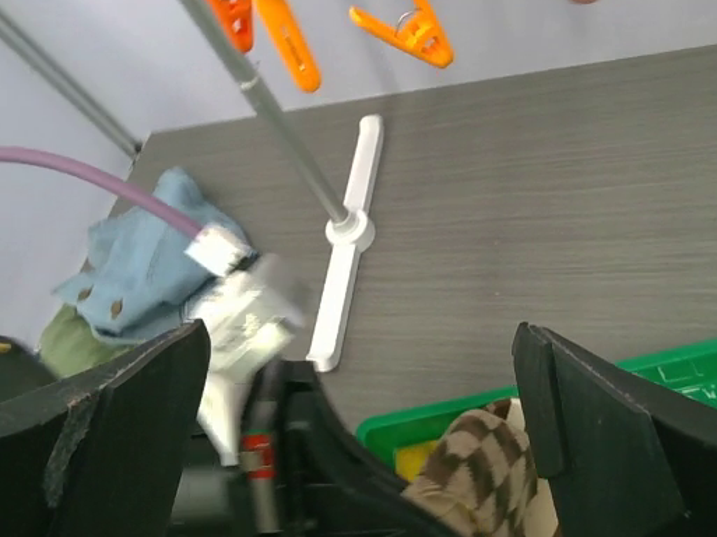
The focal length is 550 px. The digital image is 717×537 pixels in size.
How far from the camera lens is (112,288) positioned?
724 mm

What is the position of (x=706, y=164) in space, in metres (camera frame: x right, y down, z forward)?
(0.359, -0.107, 0.552)

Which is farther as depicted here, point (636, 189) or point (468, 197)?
point (468, 197)

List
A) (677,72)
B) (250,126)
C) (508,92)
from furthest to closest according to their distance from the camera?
(250,126), (508,92), (677,72)

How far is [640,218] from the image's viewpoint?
1.811 feet

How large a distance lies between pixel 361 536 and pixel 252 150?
2.352 ft

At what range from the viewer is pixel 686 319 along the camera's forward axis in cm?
48.5

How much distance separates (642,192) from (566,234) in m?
0.089

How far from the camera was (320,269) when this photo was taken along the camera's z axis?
27.13 inches

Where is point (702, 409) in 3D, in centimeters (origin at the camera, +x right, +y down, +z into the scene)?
(5.6, 2.3, 8.7)

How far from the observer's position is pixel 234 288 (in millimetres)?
204

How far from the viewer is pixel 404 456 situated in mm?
506

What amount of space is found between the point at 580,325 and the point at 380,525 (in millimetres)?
346

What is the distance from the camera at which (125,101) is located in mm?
967

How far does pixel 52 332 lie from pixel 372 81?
57.0 cm

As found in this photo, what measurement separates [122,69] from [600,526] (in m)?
0.980

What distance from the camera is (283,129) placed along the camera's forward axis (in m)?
0.533

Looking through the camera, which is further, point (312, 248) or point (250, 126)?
point (250, 126)

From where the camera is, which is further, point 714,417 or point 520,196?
point 520,196

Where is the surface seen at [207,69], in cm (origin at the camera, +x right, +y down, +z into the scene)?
(-23.4, -31.0, 85.5)

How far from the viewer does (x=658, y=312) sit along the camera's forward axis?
1.635 feet

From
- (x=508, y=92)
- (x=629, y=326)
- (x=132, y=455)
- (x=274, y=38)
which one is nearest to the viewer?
(x=132, y=455)

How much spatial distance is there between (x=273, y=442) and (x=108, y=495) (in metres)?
0.121
